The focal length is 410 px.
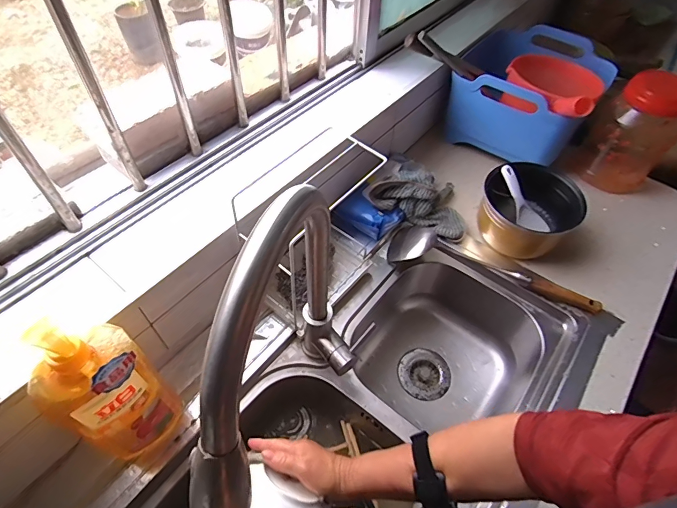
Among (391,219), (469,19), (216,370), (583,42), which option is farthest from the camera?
(469,19)

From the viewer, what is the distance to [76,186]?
0.672 m

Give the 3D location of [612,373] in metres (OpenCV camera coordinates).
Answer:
(0.449, 0.195, 0.674)

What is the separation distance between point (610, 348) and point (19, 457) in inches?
39.06

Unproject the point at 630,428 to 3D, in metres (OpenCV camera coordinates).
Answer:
(0.221, 0.132, 0.311)

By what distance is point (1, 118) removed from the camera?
44.5 cm

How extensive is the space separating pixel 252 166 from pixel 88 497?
526 mm

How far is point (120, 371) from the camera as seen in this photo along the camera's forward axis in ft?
1.455

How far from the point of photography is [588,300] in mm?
729

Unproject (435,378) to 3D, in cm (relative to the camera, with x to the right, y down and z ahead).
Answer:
(20.3, 26.0, 86.3)

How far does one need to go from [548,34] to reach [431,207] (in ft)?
1.835

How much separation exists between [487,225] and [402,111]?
0.338 metres

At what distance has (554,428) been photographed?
374 mm

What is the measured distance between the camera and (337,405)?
753 millimetres

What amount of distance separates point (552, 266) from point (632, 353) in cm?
19.4

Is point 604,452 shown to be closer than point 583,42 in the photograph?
Yes

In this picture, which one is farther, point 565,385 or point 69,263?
point 565,385

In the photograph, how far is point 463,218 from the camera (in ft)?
2.811

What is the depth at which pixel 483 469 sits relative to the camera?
0.429m

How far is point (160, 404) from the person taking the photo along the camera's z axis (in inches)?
21.64

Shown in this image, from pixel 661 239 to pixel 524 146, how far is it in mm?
336

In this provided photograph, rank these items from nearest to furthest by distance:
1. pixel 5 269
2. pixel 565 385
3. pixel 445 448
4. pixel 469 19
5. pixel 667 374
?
pixel 445 448, pixel 5 269, pixel 565 385, pixel 469 19, pixel 667 374

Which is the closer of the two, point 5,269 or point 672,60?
point 5,269
